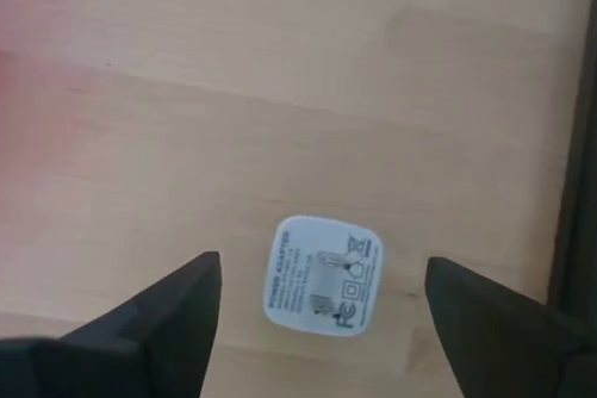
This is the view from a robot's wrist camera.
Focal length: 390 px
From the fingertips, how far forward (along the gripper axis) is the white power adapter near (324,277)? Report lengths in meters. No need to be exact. 0.02
